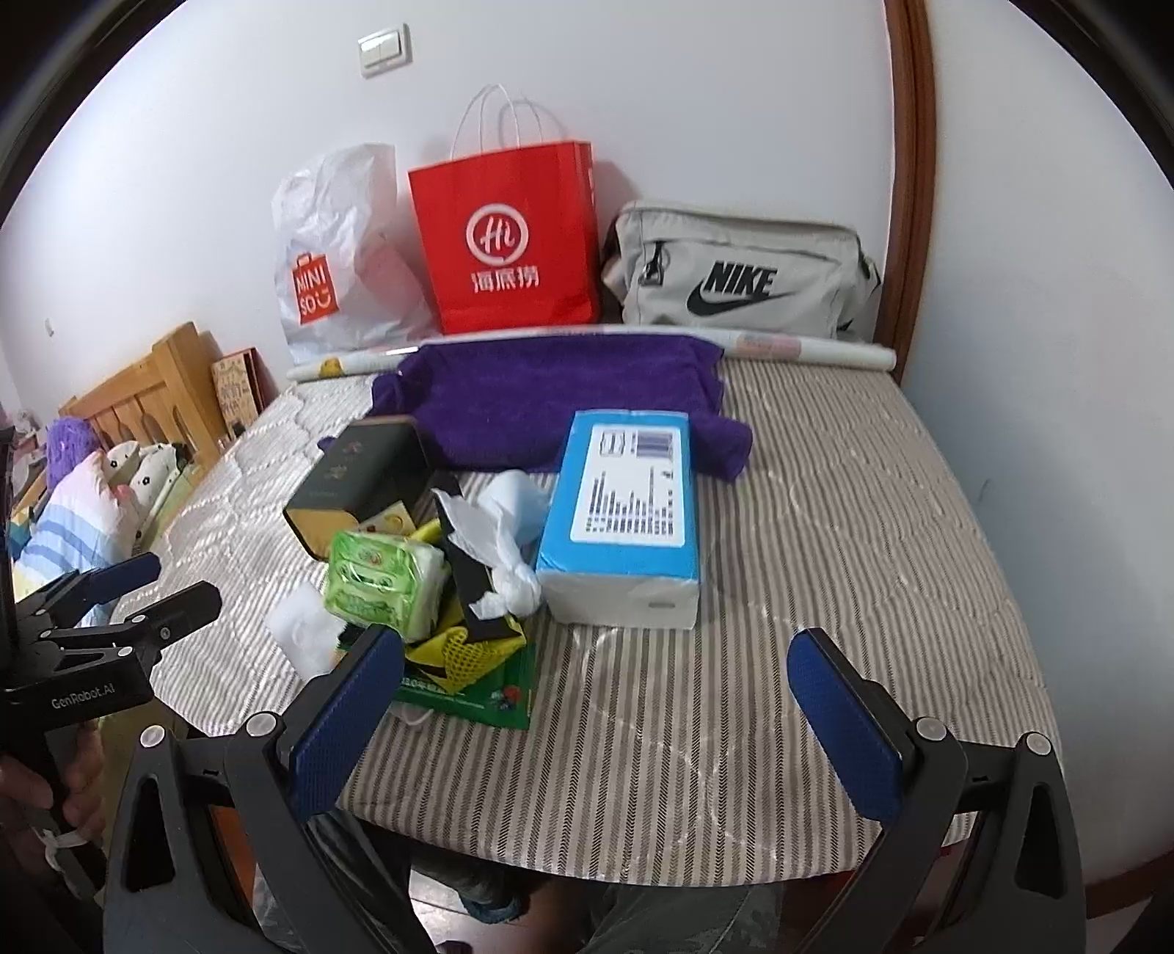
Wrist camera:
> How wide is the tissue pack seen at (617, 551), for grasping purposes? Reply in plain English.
Best guess: 8.6 centimeters.
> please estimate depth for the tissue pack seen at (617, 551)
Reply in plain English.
Somewhere near 24.4 centimeters.
